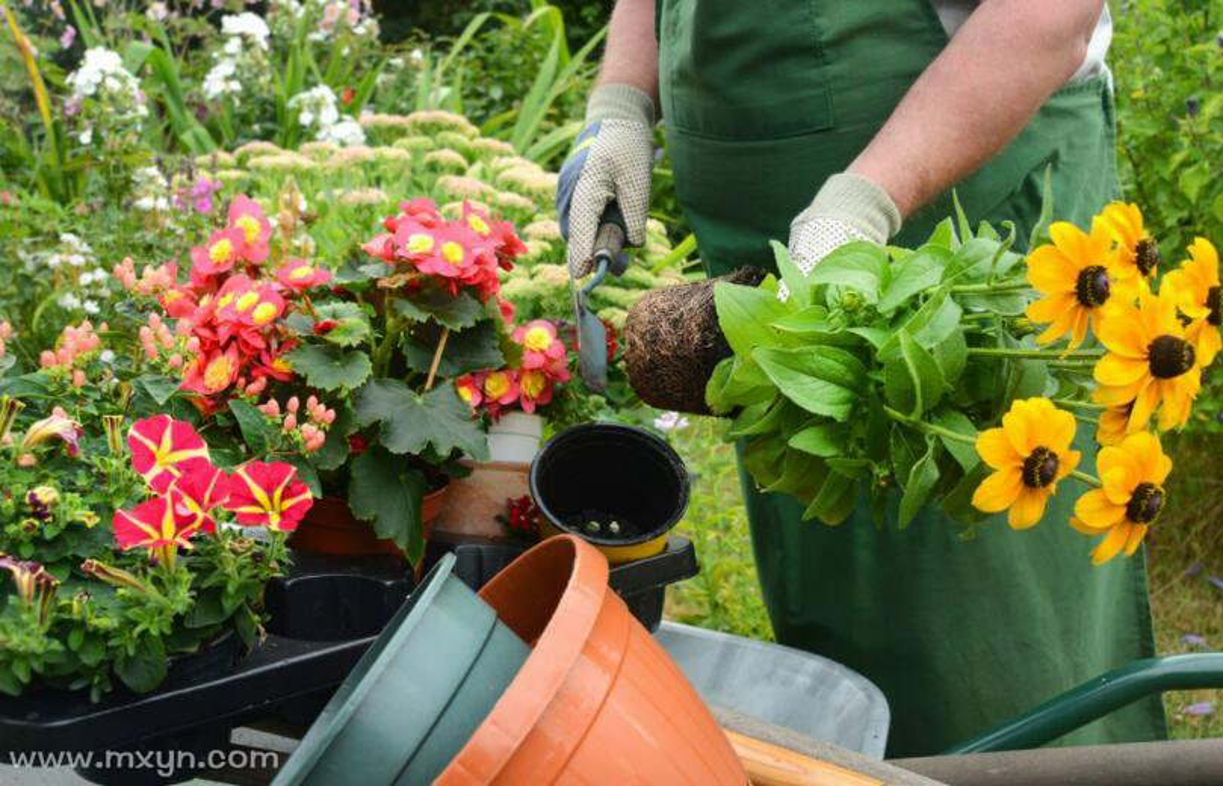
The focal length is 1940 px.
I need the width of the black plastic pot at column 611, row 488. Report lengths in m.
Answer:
0.137 m
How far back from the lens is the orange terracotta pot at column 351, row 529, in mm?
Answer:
1613 mm
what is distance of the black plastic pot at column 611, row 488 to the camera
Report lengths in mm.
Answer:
1700 mm
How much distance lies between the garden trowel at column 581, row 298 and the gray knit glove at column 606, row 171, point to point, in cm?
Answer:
14.5 cm
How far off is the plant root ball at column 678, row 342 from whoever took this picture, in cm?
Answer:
150.9 cm
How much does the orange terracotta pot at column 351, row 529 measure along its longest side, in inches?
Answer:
5.1 in
